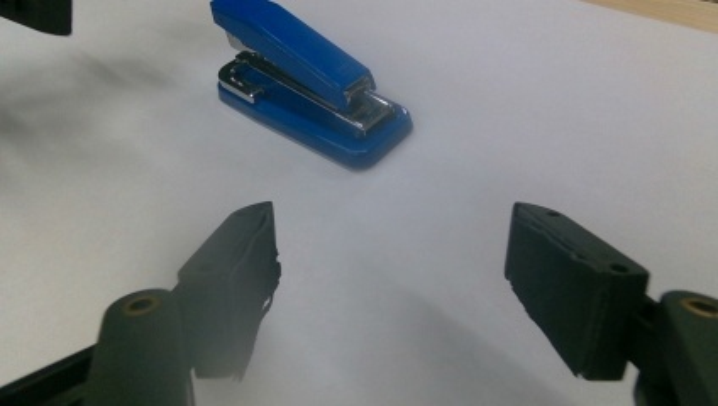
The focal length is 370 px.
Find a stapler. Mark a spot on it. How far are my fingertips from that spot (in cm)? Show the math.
Where the fingertips would meet: at (387, 223), depth ≈ 11.2 cm
Stapler: at (309, 80), depth ≈ 19.3 cm
Forward = object depth - fingertip depth = 19.3 - 11.2 = 8.1 cm
Right of the fingertips ≈ -3.5 cm
Down from the fingertips ≈ -7.1 cm
Straight-line distance = sqrt(forward^2 + right^2 + down^2) = sqrt(8.1^2 + (-3.5)^2 + (-7.1)^2) = 11.3 cm
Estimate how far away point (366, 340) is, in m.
0.14
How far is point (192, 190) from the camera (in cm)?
19.8
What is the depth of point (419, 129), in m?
0.21
